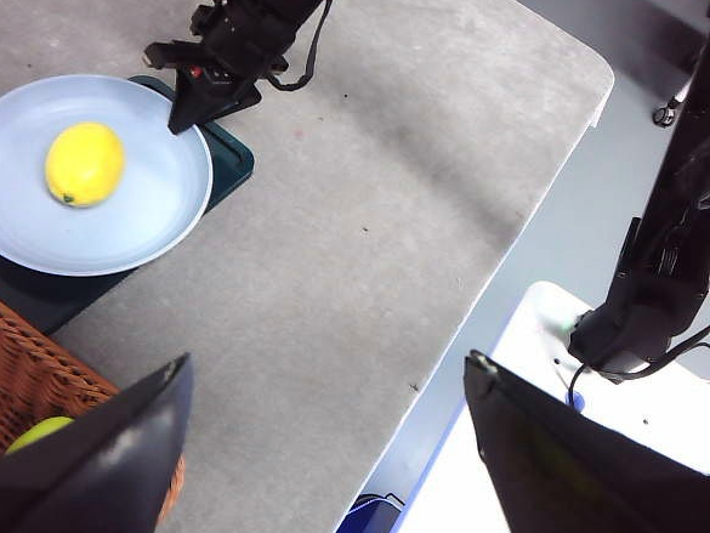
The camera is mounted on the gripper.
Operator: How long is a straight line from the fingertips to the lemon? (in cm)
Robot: 40.0 cm
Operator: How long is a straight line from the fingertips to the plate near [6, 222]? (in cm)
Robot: 42.2 cm
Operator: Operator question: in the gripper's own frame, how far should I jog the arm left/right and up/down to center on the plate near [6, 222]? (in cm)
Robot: left: 26.3 cm, down: 5.8 cm
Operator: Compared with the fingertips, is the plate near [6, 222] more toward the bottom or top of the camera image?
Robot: top
